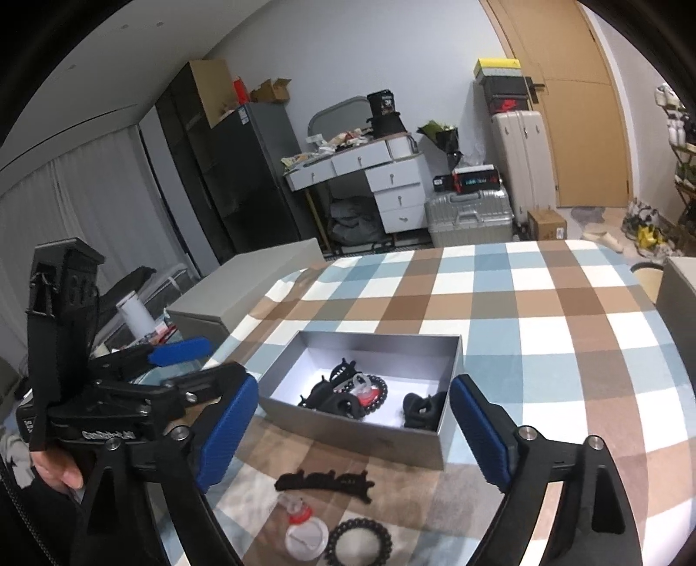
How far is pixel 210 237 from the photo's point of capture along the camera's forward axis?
2580 mm

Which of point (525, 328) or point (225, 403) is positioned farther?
point (525, 328)

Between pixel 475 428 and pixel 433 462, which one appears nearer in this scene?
pixel 475 428

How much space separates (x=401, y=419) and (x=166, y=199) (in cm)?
344.1

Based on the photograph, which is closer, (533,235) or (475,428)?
(475,428)

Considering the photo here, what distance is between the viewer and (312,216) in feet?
6.997

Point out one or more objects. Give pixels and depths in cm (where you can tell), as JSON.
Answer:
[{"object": "long black clip", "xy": [326, 481], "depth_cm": 18.9}, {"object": "grey box", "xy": [360, 428], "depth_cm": 17.9}, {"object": "bead bracelet", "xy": [382, 388]}, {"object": "checked tablecloth", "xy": [543, 314], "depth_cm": 27.4}, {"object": "white badge", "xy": [306, 538]}]

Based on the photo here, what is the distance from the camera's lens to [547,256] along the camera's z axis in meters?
0.368

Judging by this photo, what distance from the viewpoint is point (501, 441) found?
0.066 meters

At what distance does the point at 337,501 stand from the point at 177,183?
10.512 feet

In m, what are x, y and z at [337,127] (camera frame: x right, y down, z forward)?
(-0.140, -1.377, 1.785)

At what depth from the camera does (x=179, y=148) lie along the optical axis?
198.7 cm

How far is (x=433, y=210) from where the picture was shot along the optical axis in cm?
134.1

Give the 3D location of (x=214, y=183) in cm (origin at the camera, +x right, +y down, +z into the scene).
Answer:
(-134.7, -113.4, 212.0)

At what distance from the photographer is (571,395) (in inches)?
6.95

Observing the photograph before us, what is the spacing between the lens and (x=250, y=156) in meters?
1.756

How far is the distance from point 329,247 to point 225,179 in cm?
113.7

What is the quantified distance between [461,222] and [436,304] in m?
1.110
